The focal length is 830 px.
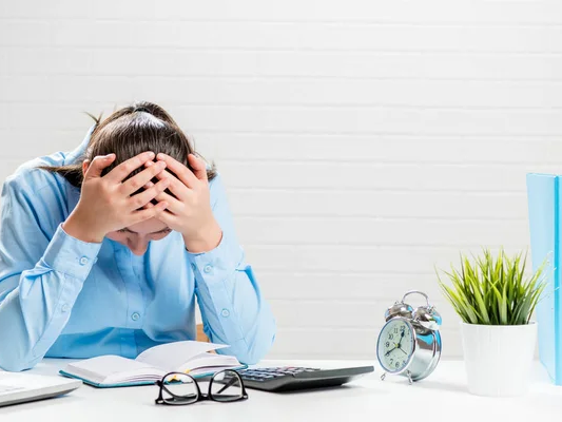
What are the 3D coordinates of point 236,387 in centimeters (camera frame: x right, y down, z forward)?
(-8, 30, 142)

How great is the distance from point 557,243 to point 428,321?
0.28m

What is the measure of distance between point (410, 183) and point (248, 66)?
0.79 metres

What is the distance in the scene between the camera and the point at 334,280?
331 centimetres

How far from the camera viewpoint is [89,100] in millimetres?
3249

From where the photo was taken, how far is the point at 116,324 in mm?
1772

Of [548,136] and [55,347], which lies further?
[548,136]

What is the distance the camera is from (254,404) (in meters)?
1.29

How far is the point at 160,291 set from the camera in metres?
1.81

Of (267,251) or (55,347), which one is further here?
(267,251)

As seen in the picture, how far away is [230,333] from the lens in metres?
1.76

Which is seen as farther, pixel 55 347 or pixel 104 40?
pixel 104 40

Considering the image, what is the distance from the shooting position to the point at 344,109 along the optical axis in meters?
3.29

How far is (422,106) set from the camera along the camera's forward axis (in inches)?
130

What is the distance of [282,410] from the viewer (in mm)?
1248

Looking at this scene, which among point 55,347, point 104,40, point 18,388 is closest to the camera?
point 18,388

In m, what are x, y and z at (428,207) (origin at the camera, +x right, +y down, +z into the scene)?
(0.59, -0.01, 3.31)

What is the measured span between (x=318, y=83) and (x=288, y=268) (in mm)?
739

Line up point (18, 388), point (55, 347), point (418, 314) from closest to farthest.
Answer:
1. point (18, 388)
2. point (418, 314)
3. point (55, 347)

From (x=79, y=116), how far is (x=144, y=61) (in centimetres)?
33

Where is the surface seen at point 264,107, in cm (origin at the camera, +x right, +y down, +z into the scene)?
(-7, -41, 328)

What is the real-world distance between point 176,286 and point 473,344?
2.30 ft

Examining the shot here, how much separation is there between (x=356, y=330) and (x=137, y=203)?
196 cm
